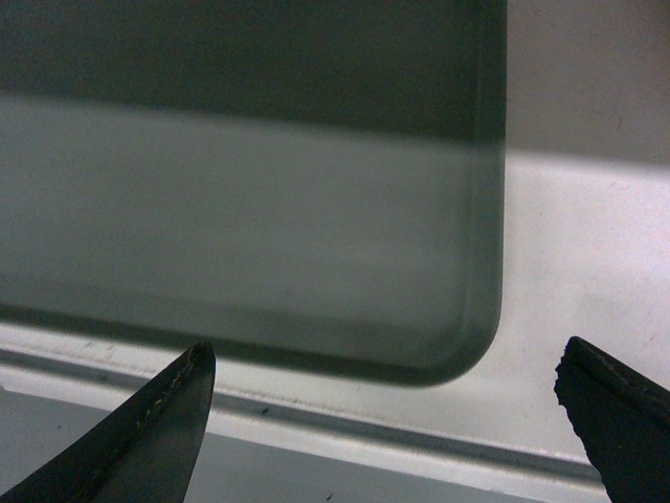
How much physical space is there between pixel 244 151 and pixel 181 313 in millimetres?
81

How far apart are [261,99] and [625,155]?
0.17 meters

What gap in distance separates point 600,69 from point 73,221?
261 millimetres

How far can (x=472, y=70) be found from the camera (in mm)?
205

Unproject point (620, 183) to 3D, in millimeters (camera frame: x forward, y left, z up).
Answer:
(181, -120, 33)

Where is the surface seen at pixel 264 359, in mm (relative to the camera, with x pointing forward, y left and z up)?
(165, 31, -40)

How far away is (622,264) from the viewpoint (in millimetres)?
169

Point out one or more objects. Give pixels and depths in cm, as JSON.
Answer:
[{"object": "shelf lip", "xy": [314, 433], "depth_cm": 16.1}]

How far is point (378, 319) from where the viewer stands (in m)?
0.17

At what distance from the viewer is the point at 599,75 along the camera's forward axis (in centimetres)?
20.2

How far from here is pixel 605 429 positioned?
8.3 cm

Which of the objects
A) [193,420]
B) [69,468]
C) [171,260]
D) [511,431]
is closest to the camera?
[69,468]

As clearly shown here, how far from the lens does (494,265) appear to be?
6.61 inches

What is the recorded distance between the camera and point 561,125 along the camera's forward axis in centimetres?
19.4

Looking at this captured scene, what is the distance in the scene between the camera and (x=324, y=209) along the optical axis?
18.6 centimetres

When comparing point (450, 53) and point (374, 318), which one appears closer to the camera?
point (374, 318)

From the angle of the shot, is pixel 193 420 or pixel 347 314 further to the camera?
pixel 347 314

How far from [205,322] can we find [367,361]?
68 mm
